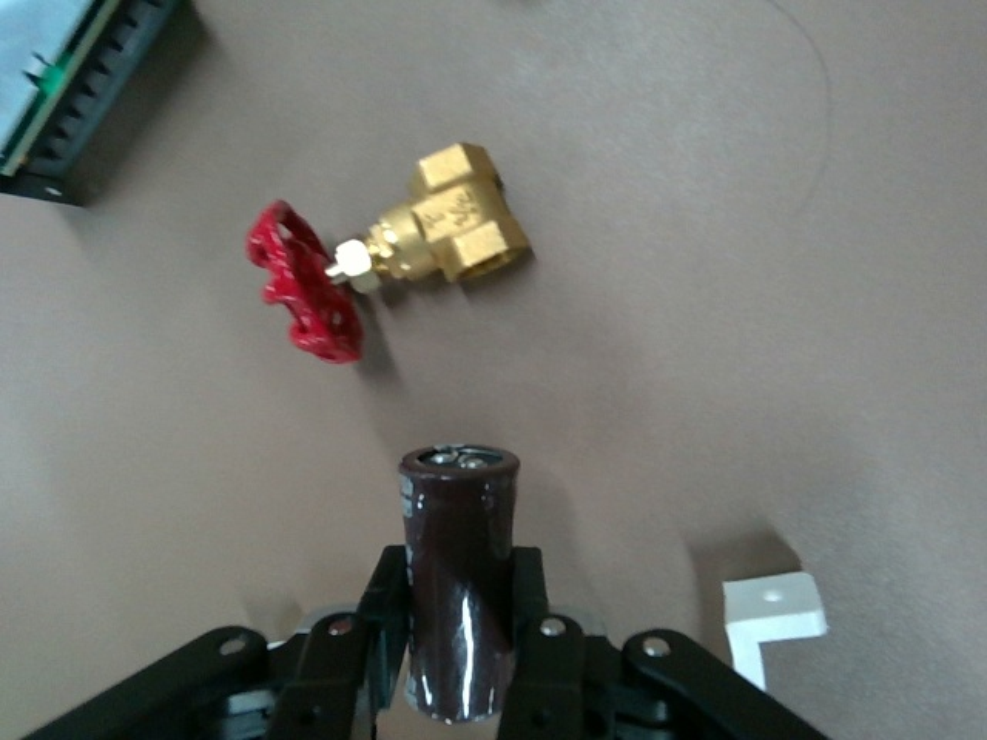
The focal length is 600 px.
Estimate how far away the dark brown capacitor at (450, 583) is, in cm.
14.1
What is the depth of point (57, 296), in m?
0.244
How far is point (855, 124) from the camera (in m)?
0.163
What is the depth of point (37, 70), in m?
0.186
